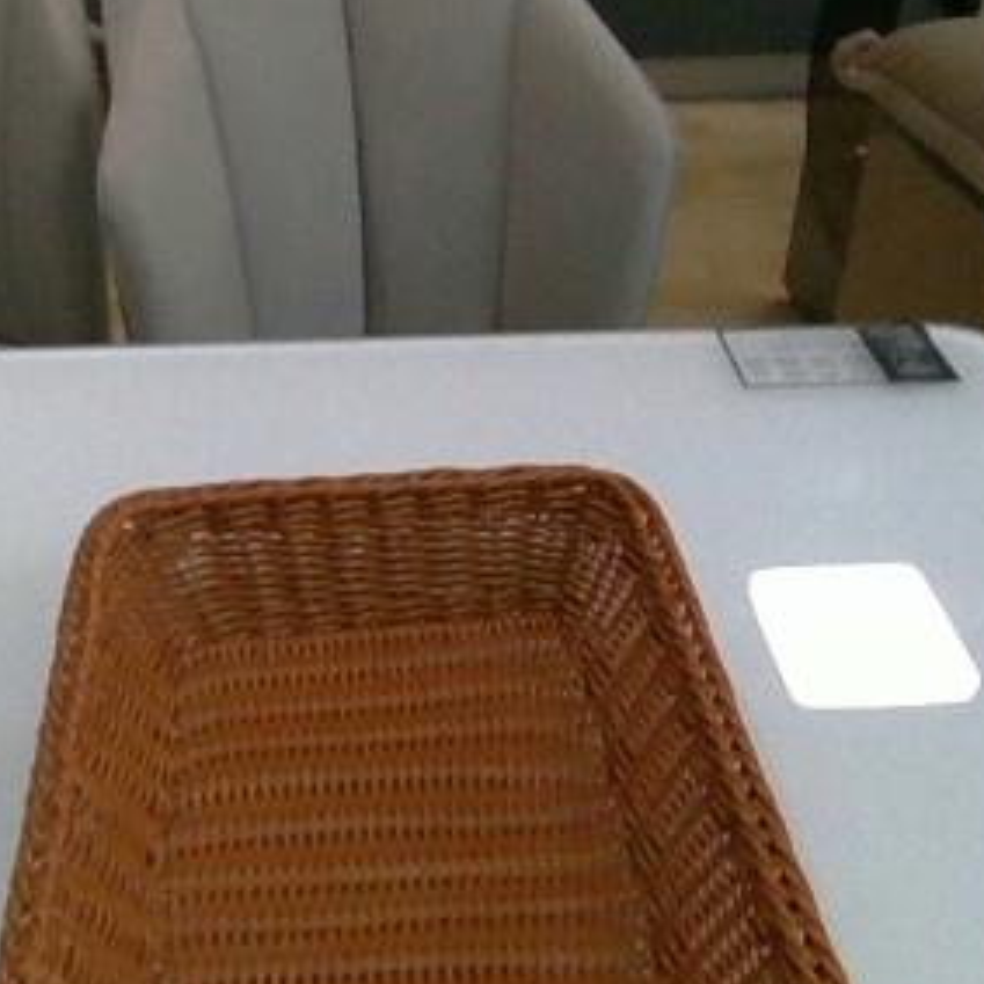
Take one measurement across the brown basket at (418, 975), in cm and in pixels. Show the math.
Actual size ~ 24.1 cm
Edge pixels: (8, 907), (796, 861)
Apparent size = sqrt((796 - 8)**2 + (907 - 861)**2) = 789 px
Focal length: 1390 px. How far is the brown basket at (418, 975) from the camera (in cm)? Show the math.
Depth = focal length * actual size / apparent size = 1390 * 24.1 / 789 = 42.5 cm
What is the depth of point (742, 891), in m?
0.43
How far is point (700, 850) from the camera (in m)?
0.46
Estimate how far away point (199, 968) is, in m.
0.47
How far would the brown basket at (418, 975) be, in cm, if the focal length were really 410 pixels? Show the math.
Depth = focal length * actual size / apparent size = 410 * 24.1 / 789 = 12.5 cm
